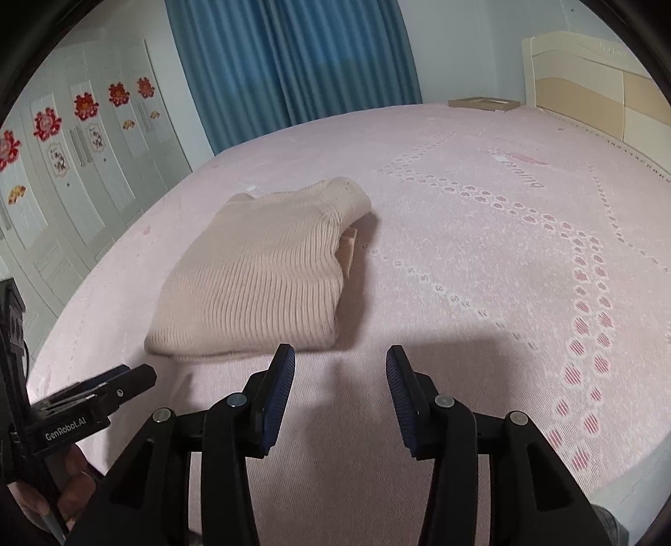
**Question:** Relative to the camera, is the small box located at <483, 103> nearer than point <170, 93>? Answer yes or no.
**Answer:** Yes.

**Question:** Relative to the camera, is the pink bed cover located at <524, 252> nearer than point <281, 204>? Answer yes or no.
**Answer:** Yes.

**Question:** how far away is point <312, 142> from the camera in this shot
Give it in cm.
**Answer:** 79.1 centimeters.

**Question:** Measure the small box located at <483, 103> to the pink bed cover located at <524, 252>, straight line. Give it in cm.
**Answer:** 126.9 centimeters.

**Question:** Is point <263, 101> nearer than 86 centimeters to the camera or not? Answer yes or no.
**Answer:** No.

